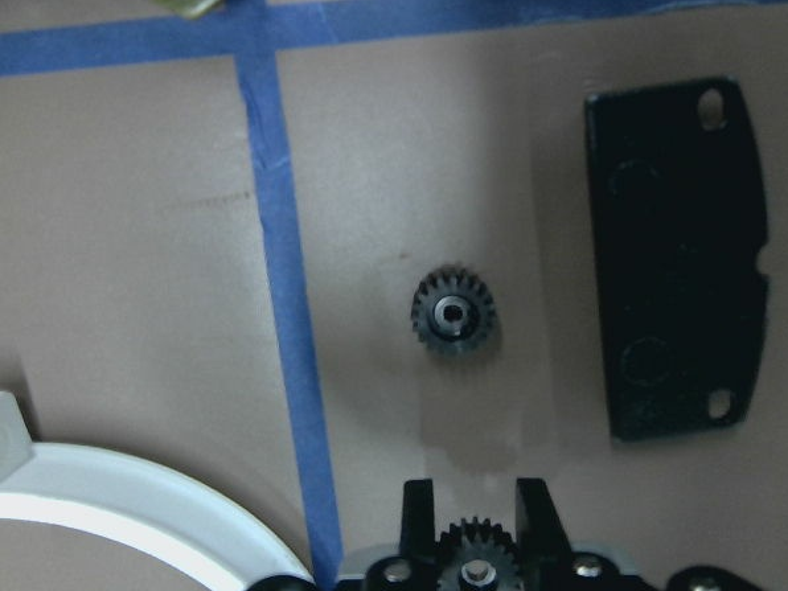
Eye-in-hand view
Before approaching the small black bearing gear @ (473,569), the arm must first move 0.1 centimeters left and 0.9 centimeters down.
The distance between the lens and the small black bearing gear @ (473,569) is 15.3 centimeters.
